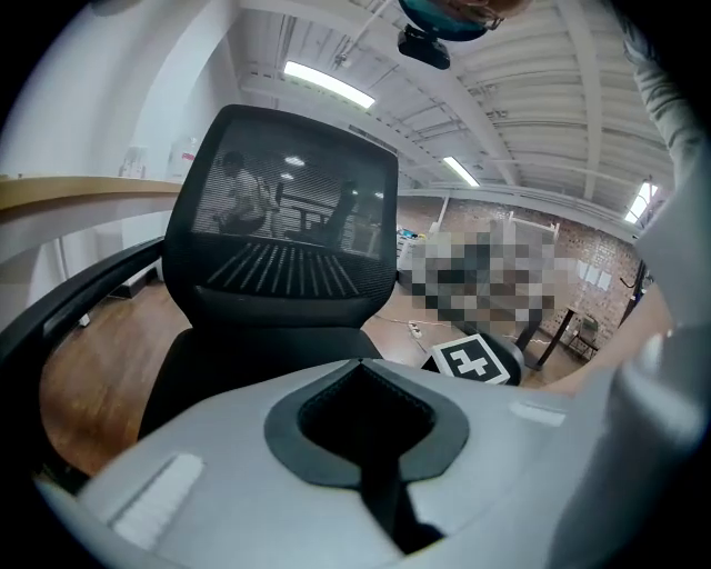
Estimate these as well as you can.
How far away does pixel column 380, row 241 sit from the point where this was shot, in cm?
39.5 cm
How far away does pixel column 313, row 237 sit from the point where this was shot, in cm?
34.4 cm
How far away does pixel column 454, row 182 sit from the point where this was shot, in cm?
394.7 cm
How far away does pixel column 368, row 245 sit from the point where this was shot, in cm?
38.6 cm
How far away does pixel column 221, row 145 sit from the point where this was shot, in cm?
23.1 cm
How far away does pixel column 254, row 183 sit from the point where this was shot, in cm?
27.7 cm
